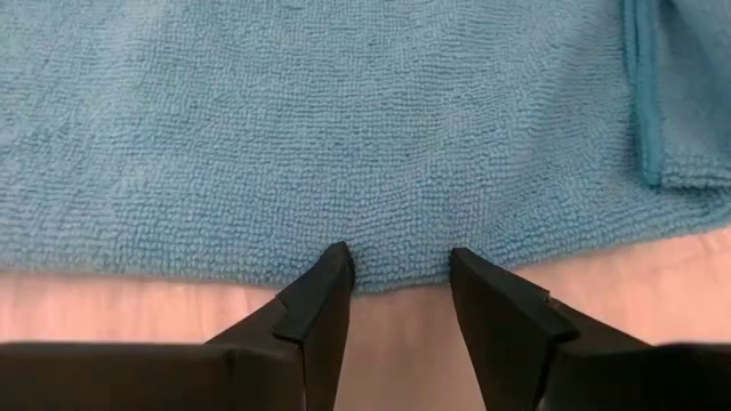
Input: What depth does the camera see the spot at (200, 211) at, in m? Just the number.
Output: 0.111
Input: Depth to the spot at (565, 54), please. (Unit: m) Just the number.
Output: 0.132
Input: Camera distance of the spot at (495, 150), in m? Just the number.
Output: 0.120
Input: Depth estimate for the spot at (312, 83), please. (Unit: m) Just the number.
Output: 0.128
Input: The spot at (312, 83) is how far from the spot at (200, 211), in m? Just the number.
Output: 0.056
